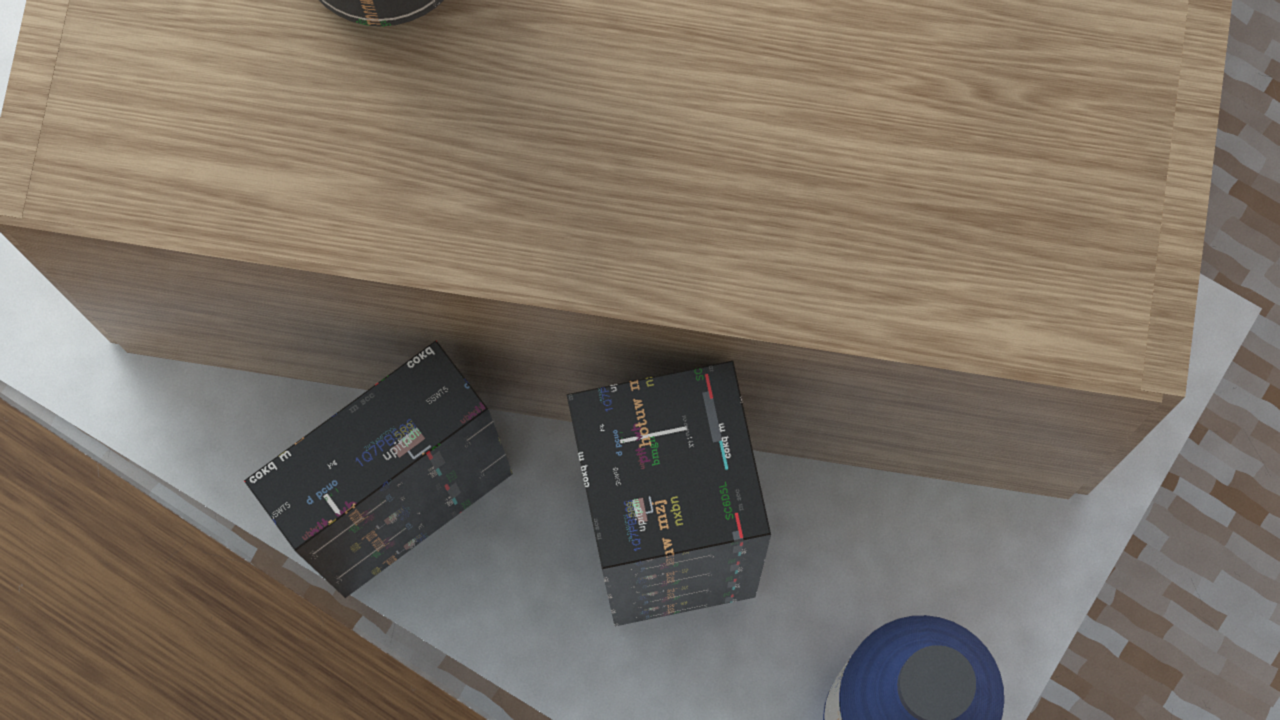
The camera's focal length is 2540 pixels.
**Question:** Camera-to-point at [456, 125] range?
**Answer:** 1015 mm.

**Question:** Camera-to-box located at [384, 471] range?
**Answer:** 1062 mm.

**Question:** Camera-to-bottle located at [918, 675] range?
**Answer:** 1003 mm.

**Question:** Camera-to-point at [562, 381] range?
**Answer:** 1139 mm.

